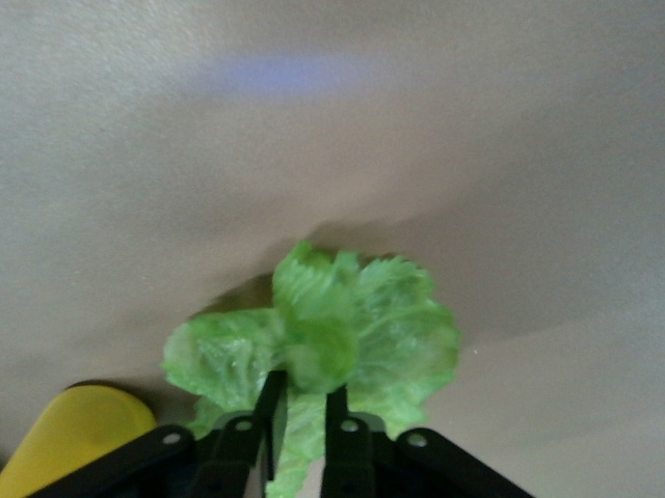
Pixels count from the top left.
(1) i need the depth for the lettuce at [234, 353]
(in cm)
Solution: It's 14.1 centimeters away.
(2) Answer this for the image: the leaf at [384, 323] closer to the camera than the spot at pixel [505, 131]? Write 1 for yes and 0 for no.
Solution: 0
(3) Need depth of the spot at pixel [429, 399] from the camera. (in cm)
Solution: Around 18.5 centimeters.
